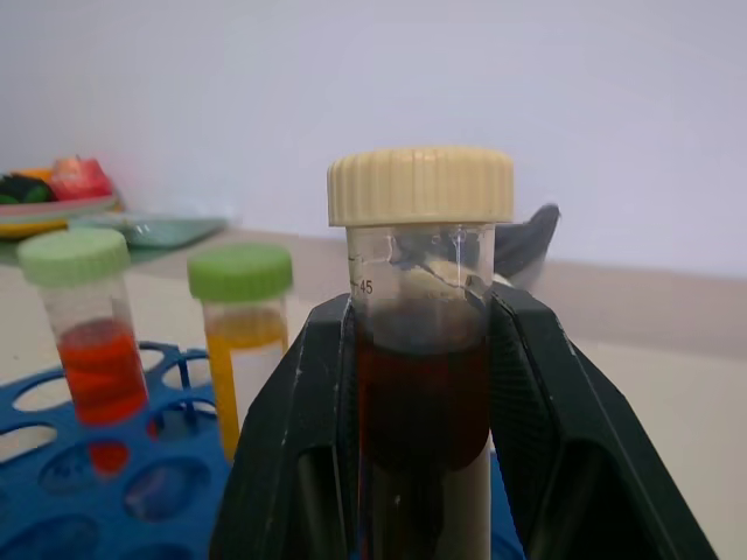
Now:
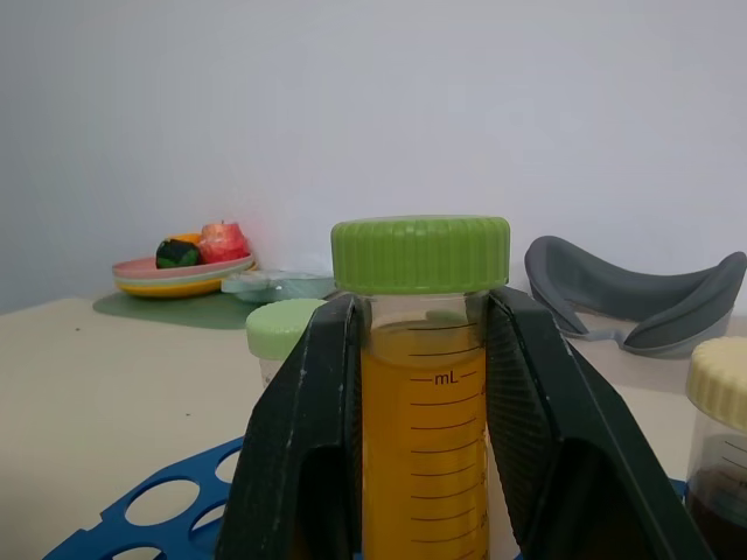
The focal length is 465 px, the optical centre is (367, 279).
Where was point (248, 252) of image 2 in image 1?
[109, 191]
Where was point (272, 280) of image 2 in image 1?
[130, 222]
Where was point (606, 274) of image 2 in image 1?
hidden
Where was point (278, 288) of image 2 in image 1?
[138, 231]
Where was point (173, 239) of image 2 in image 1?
[16, 174]
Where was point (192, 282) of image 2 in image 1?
[39, 222]
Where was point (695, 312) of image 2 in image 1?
[512, 256]
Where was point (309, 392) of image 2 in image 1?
on the gripper
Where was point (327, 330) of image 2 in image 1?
on the gripper
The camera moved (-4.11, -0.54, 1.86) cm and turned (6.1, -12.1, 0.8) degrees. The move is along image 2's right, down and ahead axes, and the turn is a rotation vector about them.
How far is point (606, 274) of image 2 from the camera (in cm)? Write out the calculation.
Match in image 1: hidden, so can't triangulate
Estimated depth ≈ 46.1 cm
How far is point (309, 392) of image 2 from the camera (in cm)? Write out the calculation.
Match in image 1: it moves with the camera, so can't triangulate
Estimated depth ≈ 6.4 cm
